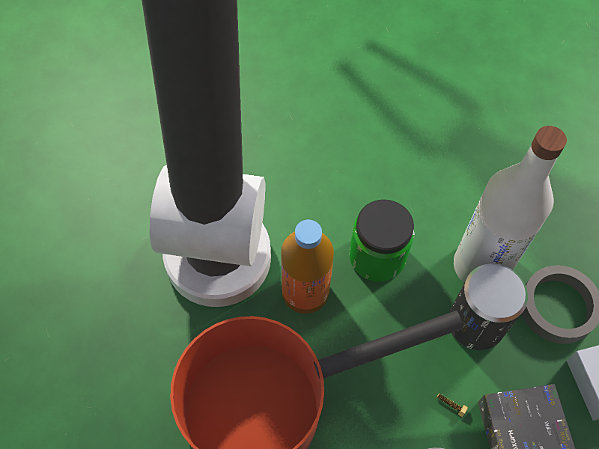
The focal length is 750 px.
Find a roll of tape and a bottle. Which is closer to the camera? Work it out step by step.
Roll of tape: at (579, 285), depth: about 97.6 cm
Bottle: at (306, 268), depth: about 85.4 cm
Comparison: 85.4 < 97.6
Answer: bottle
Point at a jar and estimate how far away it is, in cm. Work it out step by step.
Location: (381, 240)
Opposite edges: (351, 235), (411, 245)
Span in the image = sqrt((411 - 351)^2 + (245 - 235)^2) = 61 px
True span: about 7.4 cm
Distance from the camera = focal length * true span / span in the image = 750 * 7.4 / 61 = 91.0 cm
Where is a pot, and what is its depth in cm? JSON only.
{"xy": [268, 381], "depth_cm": 92.2}
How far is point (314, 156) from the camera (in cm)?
108.0
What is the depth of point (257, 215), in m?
0.876
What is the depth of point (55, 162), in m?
1.070
